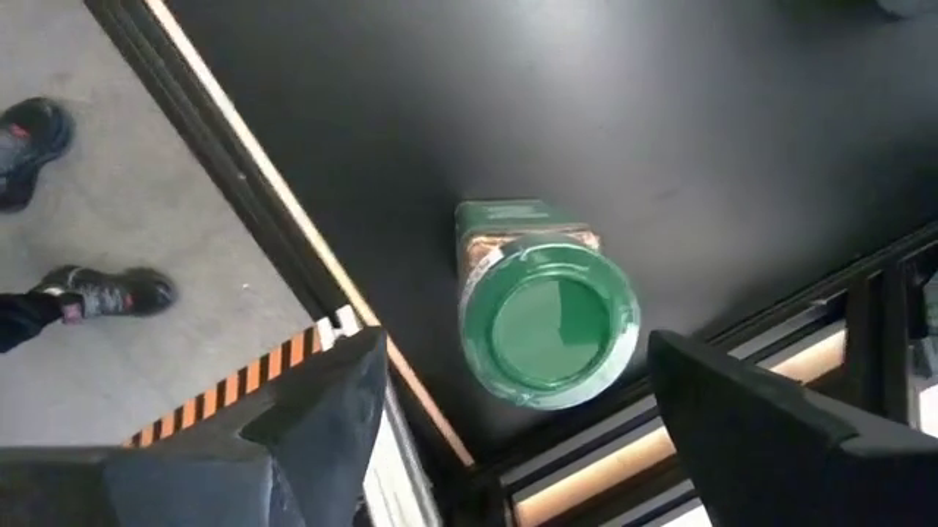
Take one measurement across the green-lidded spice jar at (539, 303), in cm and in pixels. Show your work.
True span ≈ 4.6 cm
Edge pixels: (459, 306), (636, 301)
Span in the image = sqrt((636 - 459)^2 + (306 - 301)^2) = 177 px
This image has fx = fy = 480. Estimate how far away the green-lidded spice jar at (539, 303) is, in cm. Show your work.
Distance = focal length * true span / span in the image = 480 * 4.6 / 177 = 12.5 cm
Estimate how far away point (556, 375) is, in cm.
12.3
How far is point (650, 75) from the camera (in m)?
0.209
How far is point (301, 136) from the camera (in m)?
0.205
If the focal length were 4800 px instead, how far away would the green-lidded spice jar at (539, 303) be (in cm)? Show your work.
Distance = focal length * true span / span in the image = 4800 * 4.6 / 177 = 124.7 cm
